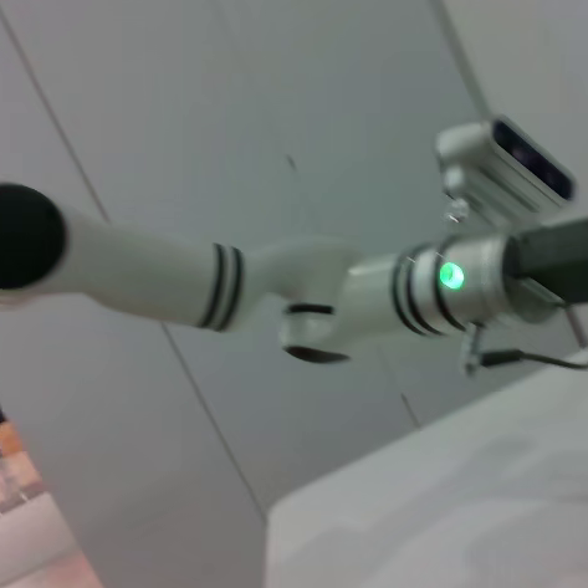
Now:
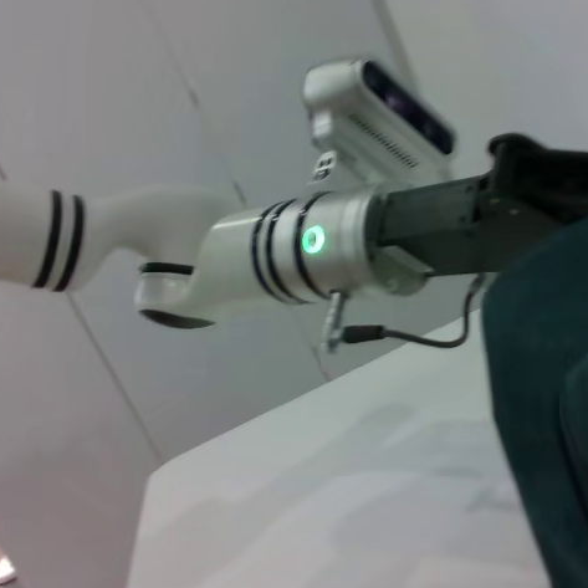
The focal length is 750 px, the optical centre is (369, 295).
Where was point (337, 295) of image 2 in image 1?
[474, 325]
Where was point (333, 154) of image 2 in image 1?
[464, 202]
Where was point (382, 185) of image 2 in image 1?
[513, 227]
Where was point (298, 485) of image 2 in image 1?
[426, 512]
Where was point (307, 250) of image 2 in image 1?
[447, 285]
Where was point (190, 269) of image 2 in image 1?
[330, 308]
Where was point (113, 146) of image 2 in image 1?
[219, 204]
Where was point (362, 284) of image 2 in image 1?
[497, 313]
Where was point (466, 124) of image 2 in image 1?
hidden
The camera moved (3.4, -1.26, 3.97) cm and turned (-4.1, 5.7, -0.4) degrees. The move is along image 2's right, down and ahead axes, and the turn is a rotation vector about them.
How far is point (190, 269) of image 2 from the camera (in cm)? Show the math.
Match in image 1: (330, 308)
Lens distortion: small
With the camera's turn undone = (330, 308) rotated by (4.1, -5.7, 0.4) degrees = (255, 254)
Disparity in x = 255 - 190 = 65 px
Pixels from centre = 255 - 369 = -114 px
Depth = (focal length * move right - pixels from centre * move ahead) / disparity = (750 * 3.4 - (-114) * 3.97) / 65 = (2550 - (-452.58)) / 65 = 3002.58 / 65 = 46.2 cm
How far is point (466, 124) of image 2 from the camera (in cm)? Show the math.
Match in image 1: hidden, so can't triangulate
Depth by eye ≈ 128.8 cm
